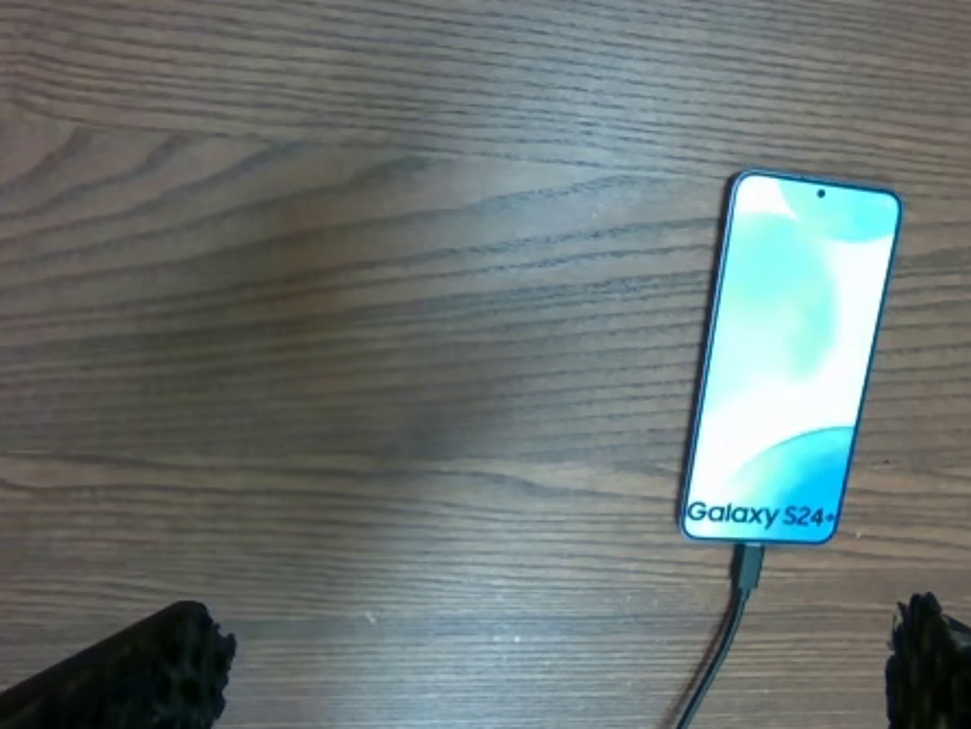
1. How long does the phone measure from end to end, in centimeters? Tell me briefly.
A ruler laid along the phone would read about 16 cm.
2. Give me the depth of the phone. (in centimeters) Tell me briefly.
The camera is separated from the phone by 29 cm.
